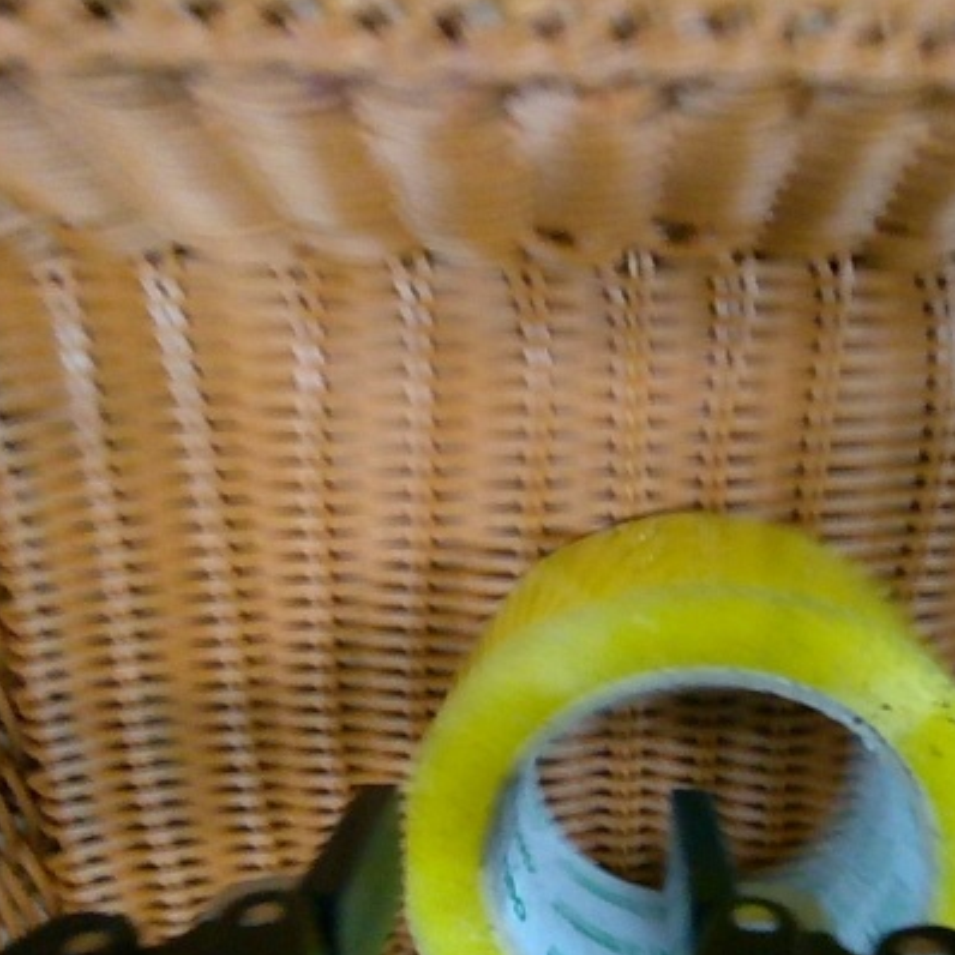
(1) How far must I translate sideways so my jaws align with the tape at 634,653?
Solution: About 1.8 cm to the right.
